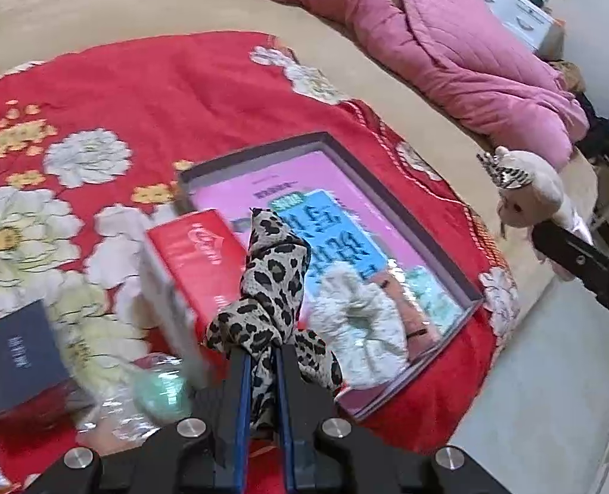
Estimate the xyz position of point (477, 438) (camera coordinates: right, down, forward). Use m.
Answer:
(0.494, 0.518, 0.830)

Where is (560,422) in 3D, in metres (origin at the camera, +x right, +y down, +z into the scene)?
(0.920, 0.590, 0.940)

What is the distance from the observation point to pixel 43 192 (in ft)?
1.101

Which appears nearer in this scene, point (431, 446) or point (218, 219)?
point (218, 219)

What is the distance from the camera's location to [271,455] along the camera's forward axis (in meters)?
0.258

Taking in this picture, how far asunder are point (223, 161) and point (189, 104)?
154 mm

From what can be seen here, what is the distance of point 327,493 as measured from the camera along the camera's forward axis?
0.063 m

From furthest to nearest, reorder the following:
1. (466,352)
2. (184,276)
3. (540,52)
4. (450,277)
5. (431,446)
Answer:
(540,52) → (450,277) → (466,352) → (431,446) → (184,276)

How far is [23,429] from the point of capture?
0.200 meters

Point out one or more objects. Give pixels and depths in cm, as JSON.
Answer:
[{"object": "shallow tray", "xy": [403, 232], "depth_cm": 44.8}, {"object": "leopard-print scarf", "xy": [270, 281], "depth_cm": 13.4}, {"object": "white scrunchie", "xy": [356, 322], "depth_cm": 32.3}]

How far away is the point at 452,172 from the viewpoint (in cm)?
58.5

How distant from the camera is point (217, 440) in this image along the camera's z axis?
0.239 ft

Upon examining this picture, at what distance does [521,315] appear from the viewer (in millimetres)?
494

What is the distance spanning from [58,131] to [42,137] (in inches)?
0.99

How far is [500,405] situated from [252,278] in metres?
1.083

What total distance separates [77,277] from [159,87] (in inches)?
13.19

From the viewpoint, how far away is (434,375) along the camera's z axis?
0.347 meters

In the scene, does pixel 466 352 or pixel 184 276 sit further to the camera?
pixel 466 352
